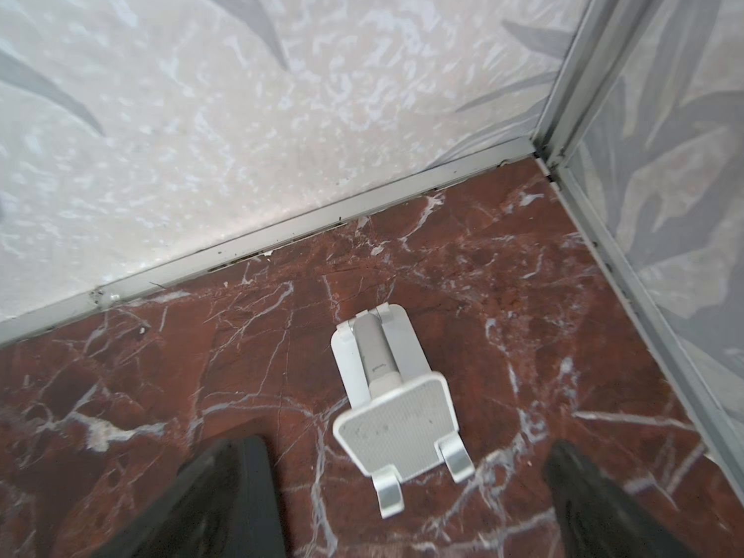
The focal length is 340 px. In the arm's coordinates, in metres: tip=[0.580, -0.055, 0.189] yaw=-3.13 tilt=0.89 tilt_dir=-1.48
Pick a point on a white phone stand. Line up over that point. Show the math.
White phone stand: pixel (397, 427)
Where the gripper would land: (404, 438)
Gap right in the image ≈ -0.004 m
Gap up in the image ≈ 0.006 m
Image right, in the arm's axes = (cos(yaw), sin(yaw)) = (cos(-3.13), sin(-3.13)) = (-1.000, -0.012)
Image up, in the arm's axes = (-sin(yaw), cos(yaw)) = (0.012, -1.000)
Move = gap right × image right + gap up × image up = -0.004 × (-1.000, -0.012) + 0.006 × (0.012, -1.000) = (0.004, -0.006) m
New position = tip + move = (0.580, -0.055) + (0.004, -0.006) = (0.584, -0.061) m
Distance to move = √(0.004² + (-0.006)²) = 0.007 m
Lined up to begin with (within 0.02 m)? 0.007 < 0.02, so yes
